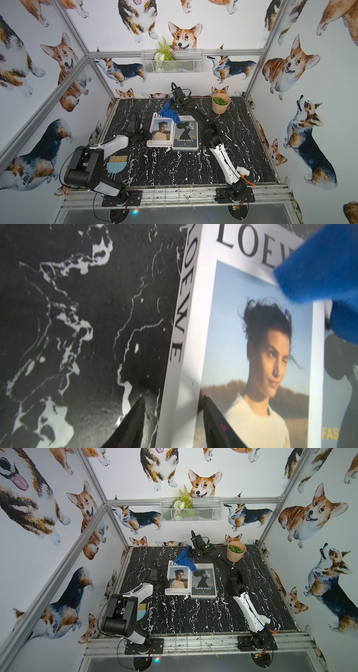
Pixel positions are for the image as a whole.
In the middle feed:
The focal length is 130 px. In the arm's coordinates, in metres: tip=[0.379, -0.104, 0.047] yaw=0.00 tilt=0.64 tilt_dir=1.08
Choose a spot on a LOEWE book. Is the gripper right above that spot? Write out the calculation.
LOEWE book: pixel (228, 332)
Where the gripper would land: (175, 404)
Gap right in the image ≈ 0.043 m
Gap up in the image ≈ 0.051 m
Image right, in the arm's axes = (cos(yaw), sin(yaw)) = (cos(0.00), sin(0.00)) = (1.000, 0.000)
Image up, in the arm's axes = (-sin(yaw), cos(yaw)) = (0.000, 1.000)
Move = gap right * image right + gap up * image up = 0.043 * (1.000, 0.000) + 0.051 * (0.000, 1.000) = (0.043, 0.051) m
New position = tip + move = (0.379, -0.104) + (0.043, 0.051) = (0.422, -0.053) m
Length of the move = sqrt(0.043^2 + 0.051^2) = 0.067 m
Lined up (within 0.02 m)? 0.067 >= 0.02, so no
